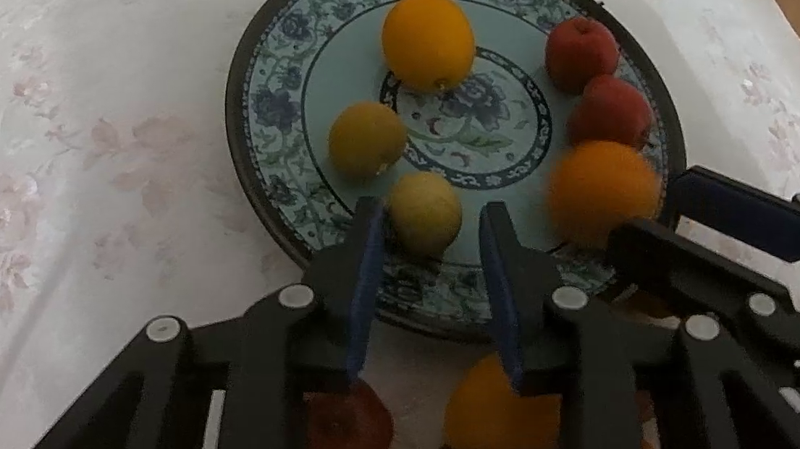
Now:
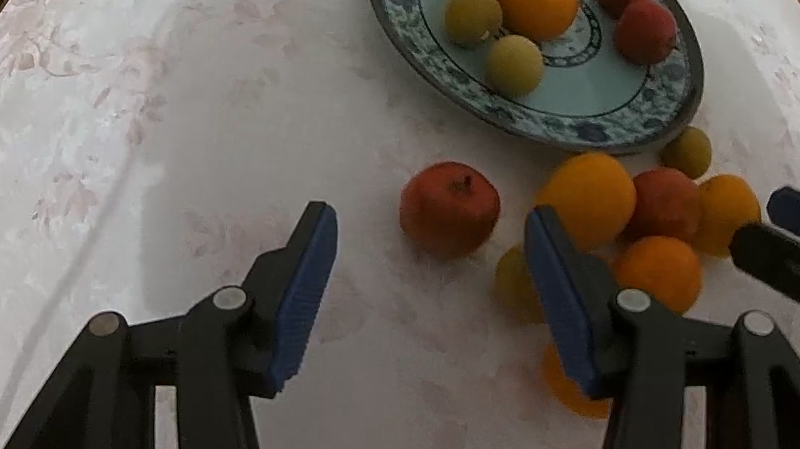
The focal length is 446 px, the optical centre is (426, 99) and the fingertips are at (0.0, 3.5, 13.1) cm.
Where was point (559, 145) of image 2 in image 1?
[477, 331]
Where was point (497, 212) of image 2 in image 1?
[391, 435]
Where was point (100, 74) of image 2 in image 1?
out of view
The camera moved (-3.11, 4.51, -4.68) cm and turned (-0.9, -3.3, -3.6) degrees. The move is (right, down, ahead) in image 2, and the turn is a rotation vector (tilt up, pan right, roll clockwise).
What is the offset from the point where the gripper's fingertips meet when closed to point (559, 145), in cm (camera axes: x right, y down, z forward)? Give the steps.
Same point in image 1: (477, 331)
Lens distortion: too large to triangulate
Depth by eye: about 15.1 cm
Right of the camera = (x - centre x) * depth / focal length = (559 - 426) * 15.1 / 446 = 4.5 cm
Down from the camera = (y - centre y) * depth / focal length = (145 - 99) * 15.1 / 446 = 1.6 cm
From the fingertips = (right, down, depth) - fingertips = (4.5, 1.6, 15.1) - (0.0, 3.5, 13.1) = (4.5, -1.9, 2.0) cm
If I closed now, would that point be between the fingertips? no
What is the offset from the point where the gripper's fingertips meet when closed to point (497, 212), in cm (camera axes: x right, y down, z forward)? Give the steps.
Same point in image 1: (391, 435)
Lens distortion: too large to triangulate
Depth by eye: about 13.0 cm
Right of the camera = (x - centre x) * depth / focal length = (497 - 426) * 13.0 / 446 = 2.1 cm
Down from the camera = (y - centre y) * depth / focal length = (212 - 99) * 13.0 / 446 = 3.3 cm
From the fingertips = (right, down, depth) - fingertips = (2.1, 3.3, 13.0) - (0.0, 3.5, 13.1) = (2.1, -0.2, -0.1) cm
If I closed now, would that point be between the fingertips? maybe
